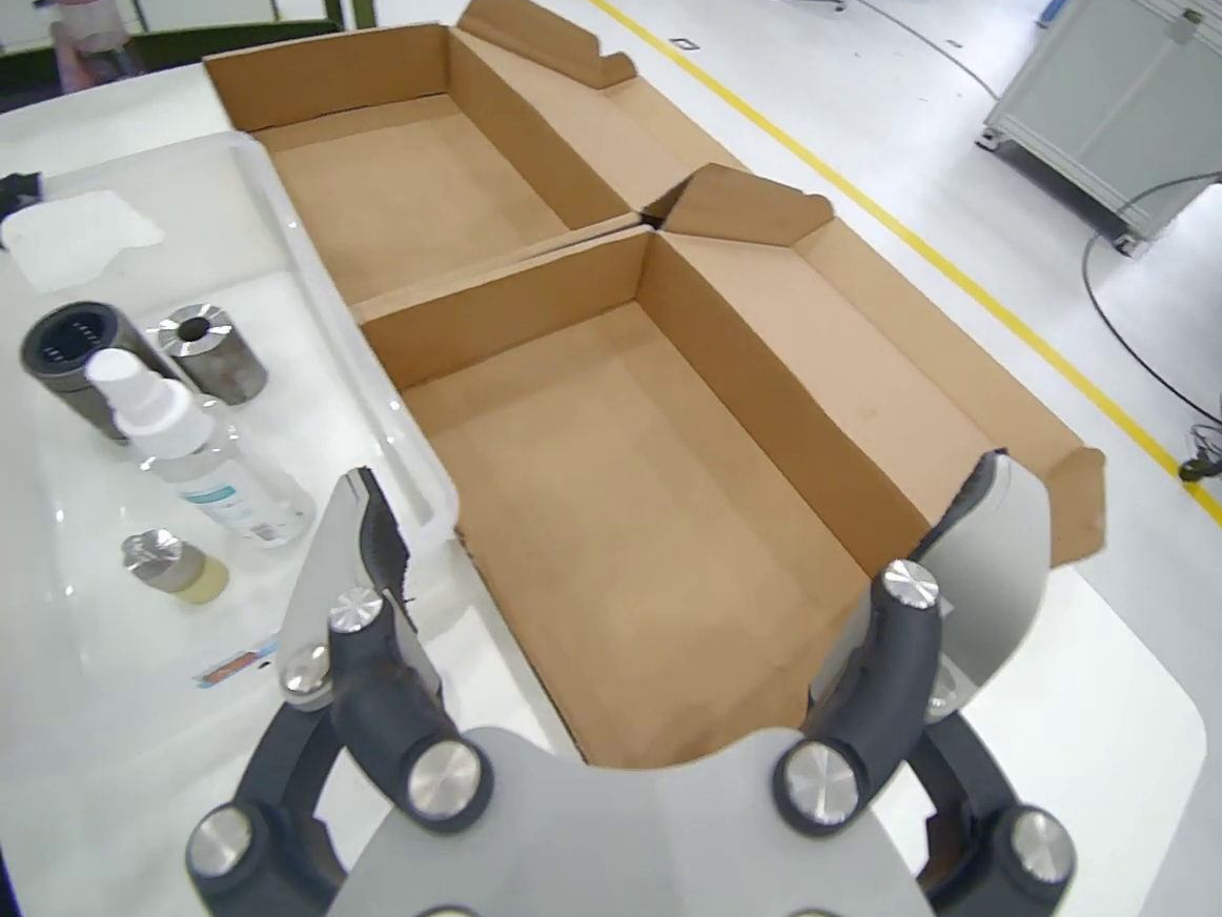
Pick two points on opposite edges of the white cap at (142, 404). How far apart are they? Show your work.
Real size: about 2.5 cm
Opposite edges: (119, 428), (168, 379)
Size in pixels = sqrt((168 - 119)^2 + (428 - 379)^2) = 69 px
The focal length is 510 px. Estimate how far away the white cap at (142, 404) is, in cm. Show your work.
Depth = focal length * real size / size in pixels = 510 * 2.5 / 69 = 18.5 cm
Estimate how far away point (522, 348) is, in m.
0.371
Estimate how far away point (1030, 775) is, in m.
0.290
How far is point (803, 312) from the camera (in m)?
0.400
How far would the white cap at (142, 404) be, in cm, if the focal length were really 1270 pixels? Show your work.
Depth = focal length * real size / size in pixels = 1270 * 2.5 / 69 = 46.0 cm
